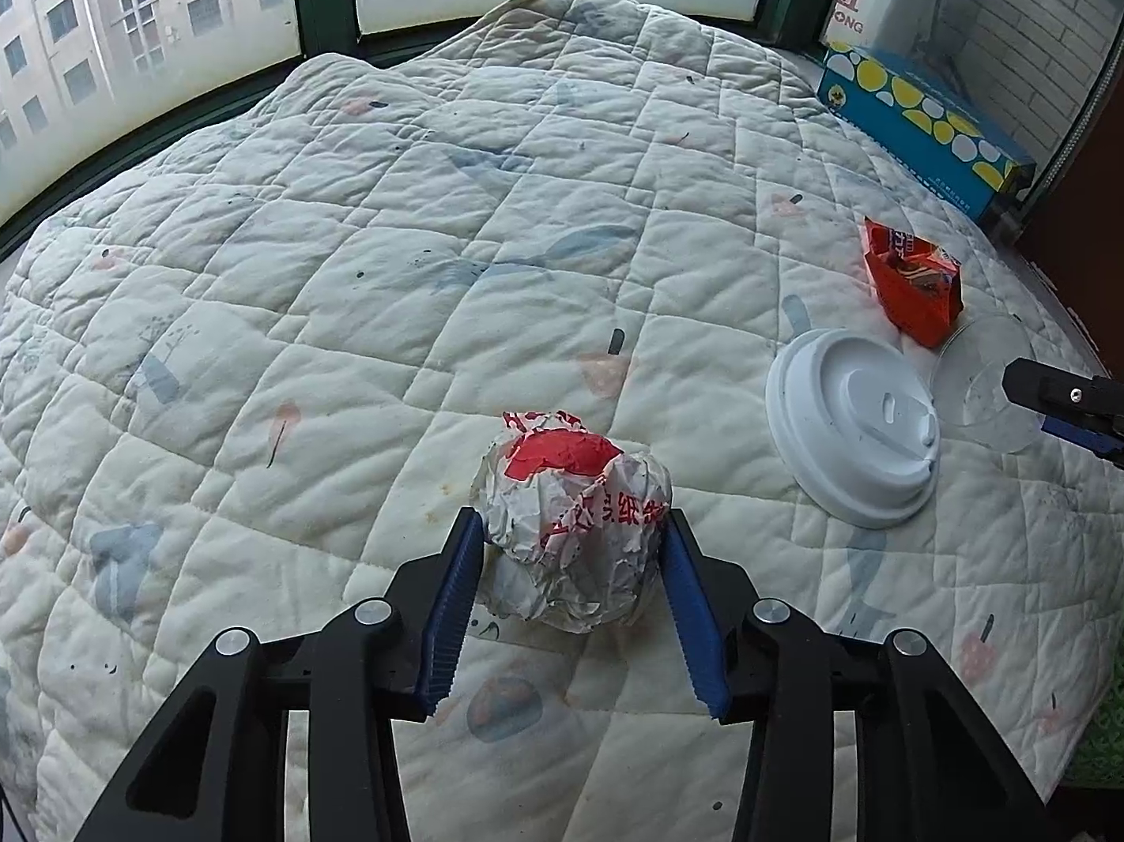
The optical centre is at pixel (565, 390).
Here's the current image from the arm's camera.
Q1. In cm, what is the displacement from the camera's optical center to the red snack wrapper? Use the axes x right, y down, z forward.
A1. (19.2, -6.5, 21.1)

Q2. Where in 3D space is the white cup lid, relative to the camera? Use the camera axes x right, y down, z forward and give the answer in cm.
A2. (11.2, 1.1, 16.6)

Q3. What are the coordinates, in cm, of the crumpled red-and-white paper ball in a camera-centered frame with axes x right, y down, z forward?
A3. (0.1, 2.7, 9.8)

